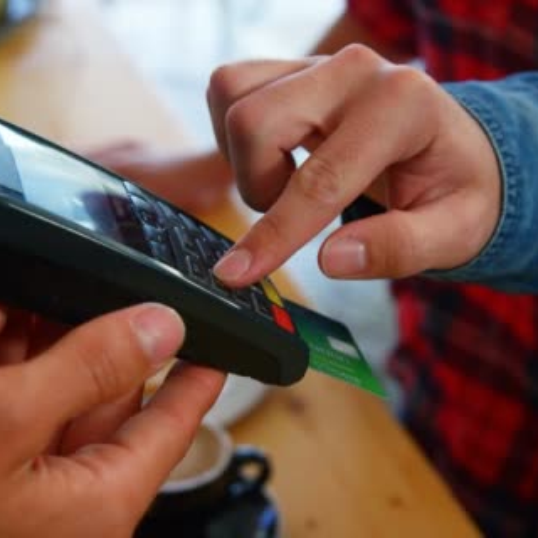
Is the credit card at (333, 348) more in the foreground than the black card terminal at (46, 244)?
no
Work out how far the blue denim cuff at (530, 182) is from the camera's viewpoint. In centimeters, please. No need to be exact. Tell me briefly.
I'd estimate 53 cm.
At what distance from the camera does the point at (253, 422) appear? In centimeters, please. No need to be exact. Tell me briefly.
The depth is 63 cm.
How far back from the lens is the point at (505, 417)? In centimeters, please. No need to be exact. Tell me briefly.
75 cm.
